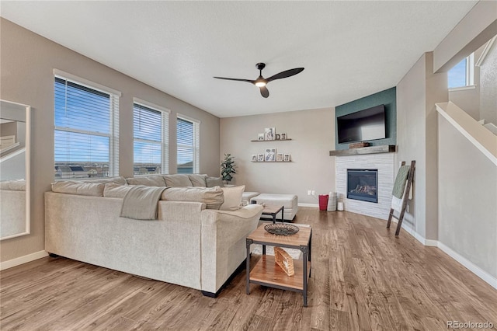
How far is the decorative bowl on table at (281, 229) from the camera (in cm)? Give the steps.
Endpoints: (263, 228), (298, 230)
True size ≈ 32.6 cm
Size in the image = √((298 − 263)² + (230 − 228)²) = 35 px
Focal length ≈ 210 px
Distance = focal length × true size / size in the image = 210 × 32.6 / 35 = 195.6 cm
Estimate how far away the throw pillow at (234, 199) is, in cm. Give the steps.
Endpoints: (221, 188), (245, 188)
True size ≈ 22.4 cm
Size in the image = 245 − 221 = 24 px
Distance = focal length × true size / size in the image = 210 × 22.4 / 24 = 196.0 cm
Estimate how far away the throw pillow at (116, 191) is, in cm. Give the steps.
Endpoints: (105, 184), (132, 187)
True size ≈ 27.6 cm
Size in the image = √((132 − 105)² + (187 − 184)²) = 27 px
Distance = focal length × true size / size in the image = 210 × 27.6 / 27 = 214.7 cm
